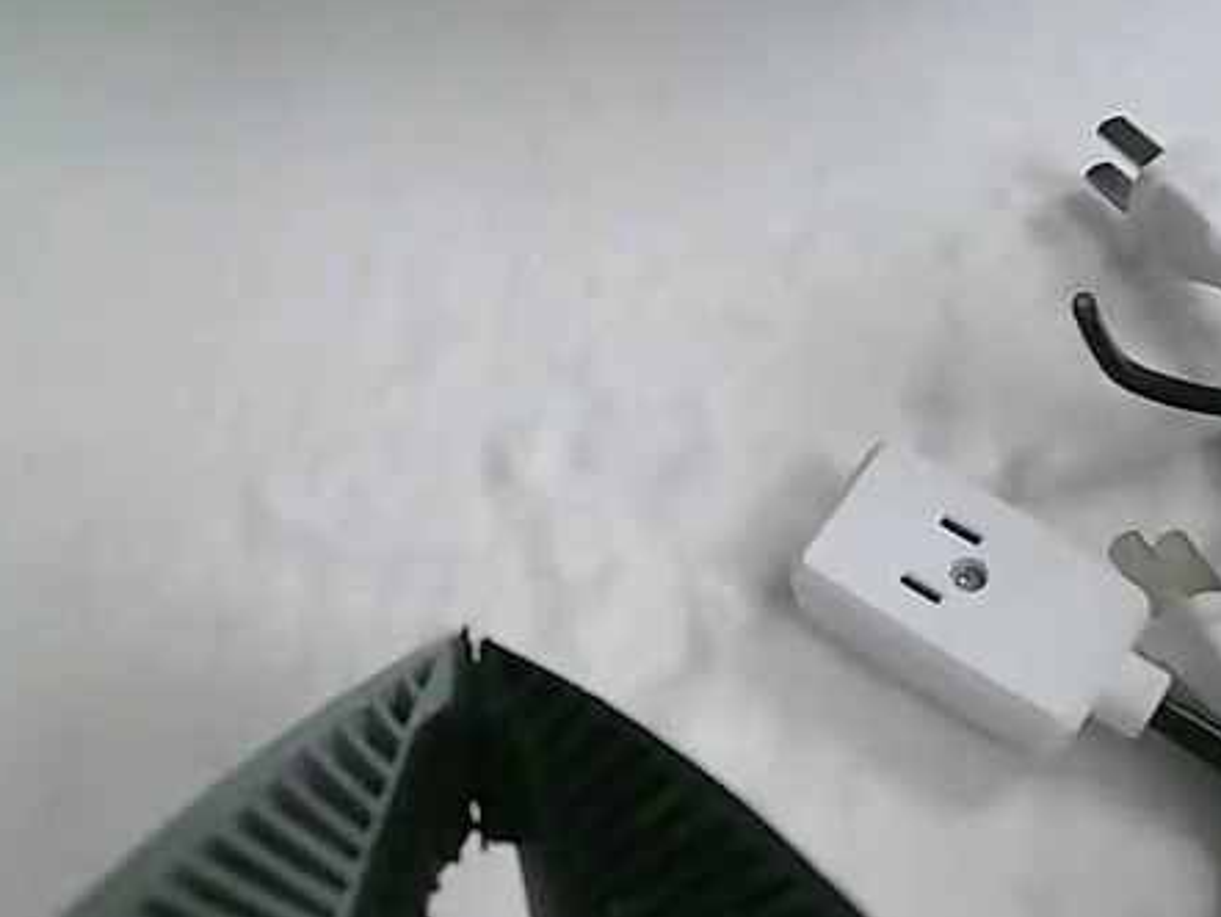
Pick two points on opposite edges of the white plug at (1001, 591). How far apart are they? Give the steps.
Actual size ≈ 3.2 cm
Endpoints: (937, 698), (1042, 526)
Apparent size = √((1042 − 937)² + (698 − 526)²) = 202 px
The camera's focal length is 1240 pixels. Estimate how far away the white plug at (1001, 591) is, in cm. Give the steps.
Distance from the camera = focal length × actual size ÷ apparent size = 1240 × 3.2 ÷ 202 = 19.6 cm
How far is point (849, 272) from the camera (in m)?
0.256
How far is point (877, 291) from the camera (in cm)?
25.2
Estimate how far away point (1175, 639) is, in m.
0.193
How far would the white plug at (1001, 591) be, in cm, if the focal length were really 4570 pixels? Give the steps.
Distance from the camera = focal length × actual size ÷ apparent size = 4570 × 3.2 ÷ 202 = 72.4 cm
